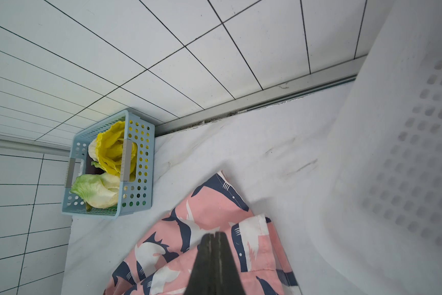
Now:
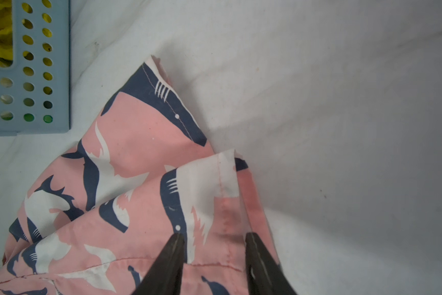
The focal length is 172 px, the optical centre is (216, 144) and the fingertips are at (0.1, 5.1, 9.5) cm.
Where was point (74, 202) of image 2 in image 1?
[169, 248]
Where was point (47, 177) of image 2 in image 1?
[152, 233]
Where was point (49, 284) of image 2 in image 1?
out of view
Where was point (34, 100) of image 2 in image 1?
[140, 194]
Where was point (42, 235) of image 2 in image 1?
[145, 272]
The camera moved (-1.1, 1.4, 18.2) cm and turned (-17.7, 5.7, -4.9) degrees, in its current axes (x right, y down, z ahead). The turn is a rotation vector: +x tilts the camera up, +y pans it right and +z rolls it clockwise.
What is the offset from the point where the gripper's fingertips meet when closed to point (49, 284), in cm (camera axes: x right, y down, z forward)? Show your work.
In image 1: out of view, so can't triangulate
Estimated depth: about 20.0 cm
Right of the camera: about -19.4 cm
Down from the camera: about 15.2 cm
Offset = (right, down, depth) - fingertips = (-19.4, 15.2, 20.0) - (0.1, 5.1, 9.5) = (-19.5, 10.1, 10.5) cm
Between the fingers? no
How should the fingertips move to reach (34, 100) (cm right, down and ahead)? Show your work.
In image 1: (140, 194)
Lens distortion: small
With the camera's turn undone = (140, 194) rotated by (17.7, -5.7, 4.9) degrees = (120, 133)
Disparity in x = 120 - 34 = 86 px
Pixels from centre = 120 - 216 = -96 px
Depth = (focal length * move right - pixels from centre * move ahead) / disparity = (172 * (-1.1) - (-96) * 18.2) / 86 = (-189.2 - (-1747.2)) / 86 = 1558 / 86 = 18.1 cm
Right of the camera: about -19.2 cm
Down from the camera: about -4.4 cm
Offset = (right, down, depth) - fingertips = (-19.2, -4.4, 18.1) - (0.1, 5.1, 9.5) = (-19.3, -9.5, 8.6) cm
Between the fingers? no
